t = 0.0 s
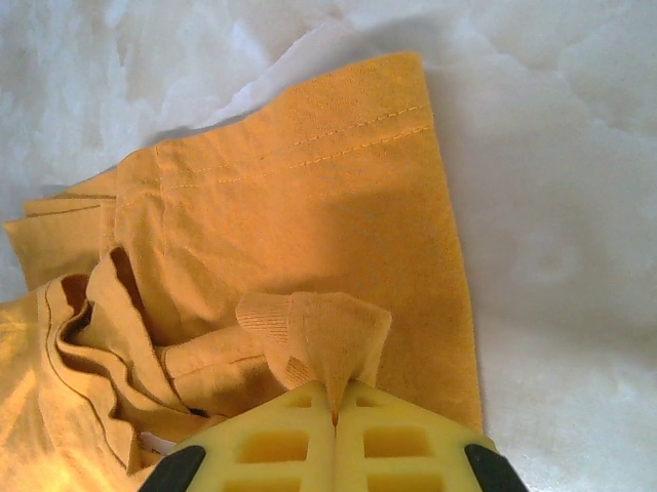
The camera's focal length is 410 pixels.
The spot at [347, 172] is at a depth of 119 millimetres.
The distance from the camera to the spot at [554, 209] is 104 millimetres.
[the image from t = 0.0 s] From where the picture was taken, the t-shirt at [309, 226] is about 126 millimetres away.
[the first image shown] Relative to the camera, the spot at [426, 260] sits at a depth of 112 millimetres.
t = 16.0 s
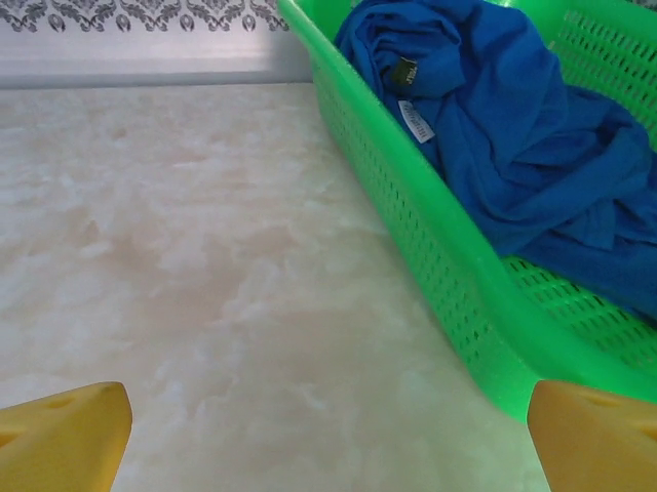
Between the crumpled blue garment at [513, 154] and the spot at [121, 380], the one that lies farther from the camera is the crumpled blue garment at [513, 154].
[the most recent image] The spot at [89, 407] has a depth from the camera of 80 millimetres.
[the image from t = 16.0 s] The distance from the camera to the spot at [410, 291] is 233 millimetres.
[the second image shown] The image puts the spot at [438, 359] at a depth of 204 millimetres.
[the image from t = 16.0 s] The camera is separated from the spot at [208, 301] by 222 millimetres.
